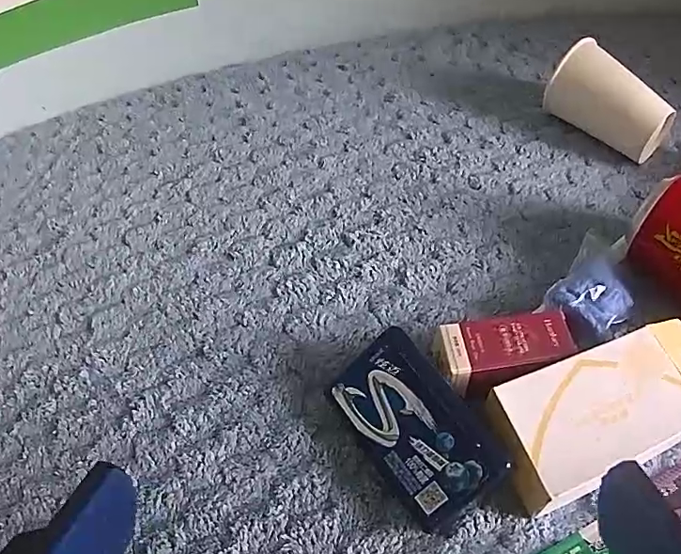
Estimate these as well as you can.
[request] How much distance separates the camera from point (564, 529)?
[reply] The picture puts point (564, 529) at a depth of 24.0 centimetres.
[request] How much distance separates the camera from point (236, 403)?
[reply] The picture puts point (236, 403) at a depth of 29.6 centimetres.
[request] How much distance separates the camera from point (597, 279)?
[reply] The picture puts point (597, 279) at a depth of 30.1 centimetres.
